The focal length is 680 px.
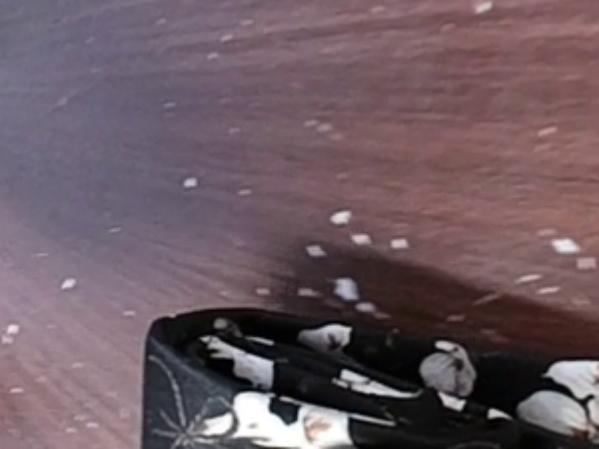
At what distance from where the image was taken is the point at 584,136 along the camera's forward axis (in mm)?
112

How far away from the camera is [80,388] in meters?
0.216

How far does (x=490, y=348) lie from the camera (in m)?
0.120

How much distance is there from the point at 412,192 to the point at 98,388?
12.8 centimetres

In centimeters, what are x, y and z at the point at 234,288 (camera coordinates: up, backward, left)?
(-1.6, -16.9, 1.6)

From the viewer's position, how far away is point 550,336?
0.114 meters

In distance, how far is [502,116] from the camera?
12.4cm

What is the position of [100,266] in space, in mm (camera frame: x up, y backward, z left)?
(-14, -213, 64)

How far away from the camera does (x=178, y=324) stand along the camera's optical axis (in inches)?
5.07

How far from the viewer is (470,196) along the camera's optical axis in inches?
4.99

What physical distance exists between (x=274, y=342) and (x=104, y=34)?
0.480ft

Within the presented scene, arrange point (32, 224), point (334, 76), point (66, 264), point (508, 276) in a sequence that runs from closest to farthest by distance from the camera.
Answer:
1. point (508, 276)
2. point (334, 76)
3. point (66, 264)
4. point (32, 224)

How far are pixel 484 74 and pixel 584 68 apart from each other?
21mm

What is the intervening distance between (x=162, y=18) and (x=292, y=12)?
5.9 cm

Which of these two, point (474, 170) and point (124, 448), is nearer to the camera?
point (474, 170)

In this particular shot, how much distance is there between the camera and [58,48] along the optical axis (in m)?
0.256

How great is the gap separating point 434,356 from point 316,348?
24 millimetres

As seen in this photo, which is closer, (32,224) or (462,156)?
(462,156)

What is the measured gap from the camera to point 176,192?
18.9cm

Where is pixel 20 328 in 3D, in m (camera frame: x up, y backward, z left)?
(-0.042, -0.250, 0.109)

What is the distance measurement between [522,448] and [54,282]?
0.180 m

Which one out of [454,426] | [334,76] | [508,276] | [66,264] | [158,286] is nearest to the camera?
[454,426]

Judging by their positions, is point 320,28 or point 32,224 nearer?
point 320,28
